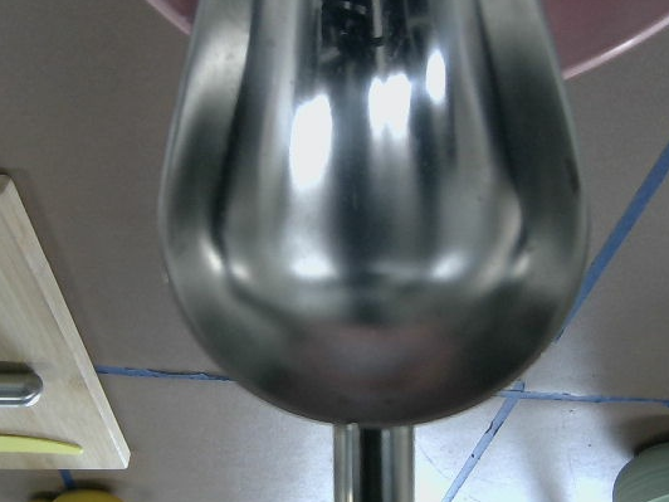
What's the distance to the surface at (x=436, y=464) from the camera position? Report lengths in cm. 57.8 centimetres.
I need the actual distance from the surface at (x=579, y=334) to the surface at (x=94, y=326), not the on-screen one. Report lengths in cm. 34.7 centimetres.
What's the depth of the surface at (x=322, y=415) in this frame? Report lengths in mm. 100 millimetres.
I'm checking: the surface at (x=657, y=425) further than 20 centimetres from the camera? Yes.
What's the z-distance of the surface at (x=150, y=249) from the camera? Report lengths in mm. 357 millimetres.
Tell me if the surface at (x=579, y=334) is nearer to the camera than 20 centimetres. No.
